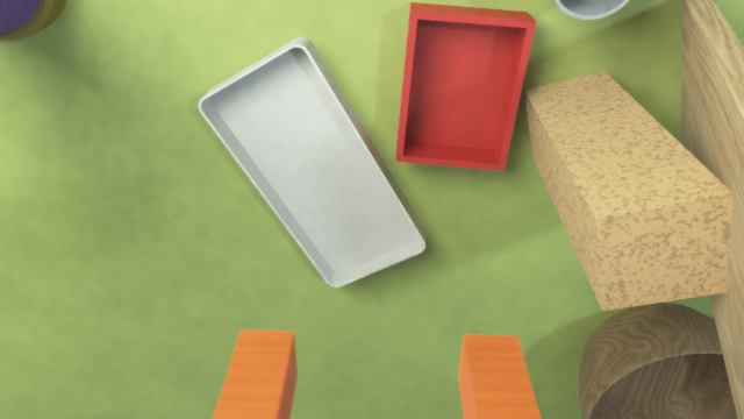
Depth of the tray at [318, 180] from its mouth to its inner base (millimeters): 18
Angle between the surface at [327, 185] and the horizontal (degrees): 0
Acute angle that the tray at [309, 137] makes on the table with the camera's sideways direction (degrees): 60
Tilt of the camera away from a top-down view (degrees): 31
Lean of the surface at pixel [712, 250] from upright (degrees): 90
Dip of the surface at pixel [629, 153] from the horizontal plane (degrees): 90
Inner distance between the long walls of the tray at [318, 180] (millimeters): 83
